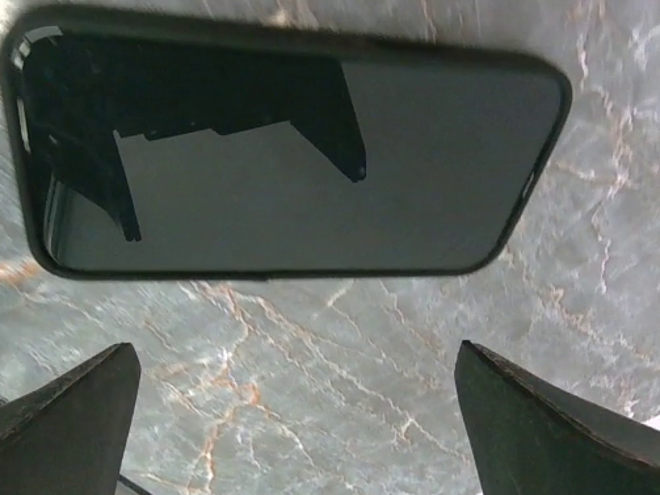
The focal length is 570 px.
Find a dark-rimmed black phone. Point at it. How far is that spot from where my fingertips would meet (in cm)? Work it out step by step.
Where the fingertips would meet: at (295, 355), depth ~ 14.9 cm
Dark-rimmed black phone: at (288, 142), depth ~ 15.4 cm
Forward = object depth - fingertip depth = 15.4 - 14.9 = 0.5 cm
Right of the fingertips ~ -0.2 cm
Down from the fingertips ~ -5.7 cm
Total distance = sqrt(forward**2 + right**2 + down**2) = sqrt(0.5**2 + (-0.2)**2 + (-5.7)**2) = 5.7 cm
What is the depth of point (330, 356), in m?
0.232
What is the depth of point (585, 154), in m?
0.192
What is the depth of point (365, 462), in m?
0.294
